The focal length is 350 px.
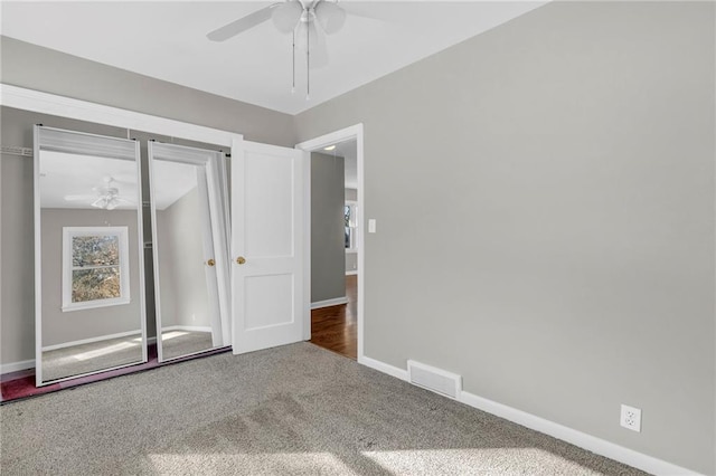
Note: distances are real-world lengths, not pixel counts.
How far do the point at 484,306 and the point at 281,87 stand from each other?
8.73ft

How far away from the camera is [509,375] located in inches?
89.1

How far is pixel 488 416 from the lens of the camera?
2.29 m

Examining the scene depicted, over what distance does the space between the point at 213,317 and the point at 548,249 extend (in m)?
2.99

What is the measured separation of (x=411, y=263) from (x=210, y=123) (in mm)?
2386

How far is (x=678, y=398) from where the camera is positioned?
5.50 feet

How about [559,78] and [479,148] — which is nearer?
[559,78]

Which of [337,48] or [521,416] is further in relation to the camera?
[337,48]

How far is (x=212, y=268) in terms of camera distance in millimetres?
3453

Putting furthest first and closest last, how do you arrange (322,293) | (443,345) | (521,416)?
1. (322,293)
2. (443,345)
3. (521,416)

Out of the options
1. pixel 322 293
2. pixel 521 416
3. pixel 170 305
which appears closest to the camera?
pixel 521 416

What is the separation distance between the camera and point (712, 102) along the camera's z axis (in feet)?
5.21

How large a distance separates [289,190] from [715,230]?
10.6 feet

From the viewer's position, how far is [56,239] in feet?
8.95

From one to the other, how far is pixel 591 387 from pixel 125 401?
116 inches

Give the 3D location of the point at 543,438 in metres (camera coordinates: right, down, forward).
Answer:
(1.07, 1.16, 2.04)

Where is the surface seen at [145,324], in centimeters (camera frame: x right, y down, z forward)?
(-188, 77, 312)

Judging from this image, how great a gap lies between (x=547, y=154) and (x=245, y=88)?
8.94ft

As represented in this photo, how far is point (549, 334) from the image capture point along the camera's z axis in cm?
209

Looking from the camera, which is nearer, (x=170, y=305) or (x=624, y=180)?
(x=624, y=180)

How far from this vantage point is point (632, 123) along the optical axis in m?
1.80

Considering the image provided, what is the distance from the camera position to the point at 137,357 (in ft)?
10.0

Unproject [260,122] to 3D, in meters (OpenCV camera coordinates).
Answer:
(-1.06, -1.26, 3.84)
